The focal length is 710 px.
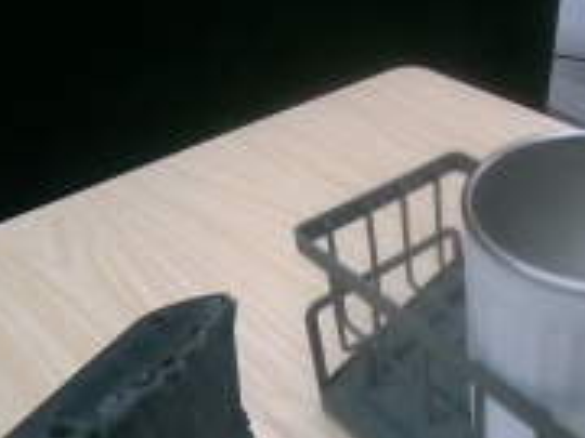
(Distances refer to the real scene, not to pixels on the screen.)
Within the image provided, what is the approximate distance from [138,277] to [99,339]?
0.053 meters

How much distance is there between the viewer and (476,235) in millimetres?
187

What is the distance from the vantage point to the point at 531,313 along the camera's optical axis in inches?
7.07

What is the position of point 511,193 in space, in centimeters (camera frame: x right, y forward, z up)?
(7.4, 23.2, 0.9)

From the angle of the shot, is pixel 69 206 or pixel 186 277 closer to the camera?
pixel 186 277

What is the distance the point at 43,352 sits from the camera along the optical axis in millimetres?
410

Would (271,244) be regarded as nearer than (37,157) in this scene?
Yes

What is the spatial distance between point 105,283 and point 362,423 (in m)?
0.204

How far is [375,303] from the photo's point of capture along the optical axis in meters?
0.249

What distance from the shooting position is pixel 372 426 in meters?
0.310

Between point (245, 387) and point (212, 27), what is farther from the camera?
point (212, 27)

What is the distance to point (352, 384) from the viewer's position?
330mm

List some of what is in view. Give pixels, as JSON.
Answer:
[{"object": "basket", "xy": [404, 335]}]

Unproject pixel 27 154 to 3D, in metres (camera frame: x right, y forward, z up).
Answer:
(-0.326, 0.995, 0.079)

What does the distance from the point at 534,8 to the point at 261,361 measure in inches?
54.29

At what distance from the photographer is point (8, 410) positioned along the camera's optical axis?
376 mm

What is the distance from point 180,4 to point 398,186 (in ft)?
2.664

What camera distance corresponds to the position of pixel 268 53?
1.167m
